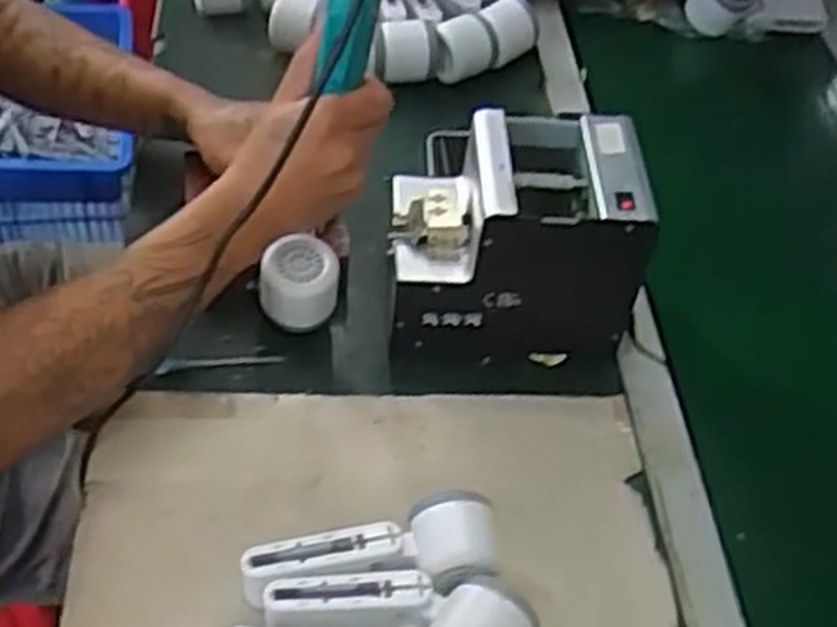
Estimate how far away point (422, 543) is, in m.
0.63
